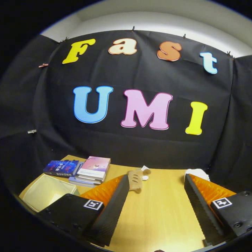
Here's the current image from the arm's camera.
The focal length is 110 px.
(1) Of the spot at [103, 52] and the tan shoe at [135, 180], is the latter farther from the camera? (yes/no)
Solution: No
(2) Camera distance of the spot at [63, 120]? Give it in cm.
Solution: 96.6 centimeters
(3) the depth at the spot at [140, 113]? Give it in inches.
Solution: 33.3 inches
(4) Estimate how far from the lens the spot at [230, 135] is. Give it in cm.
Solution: 69.2 centimeters
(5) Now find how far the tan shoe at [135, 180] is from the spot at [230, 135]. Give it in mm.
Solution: 907 millimeters
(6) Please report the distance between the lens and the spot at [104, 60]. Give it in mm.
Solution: 825 millimeters
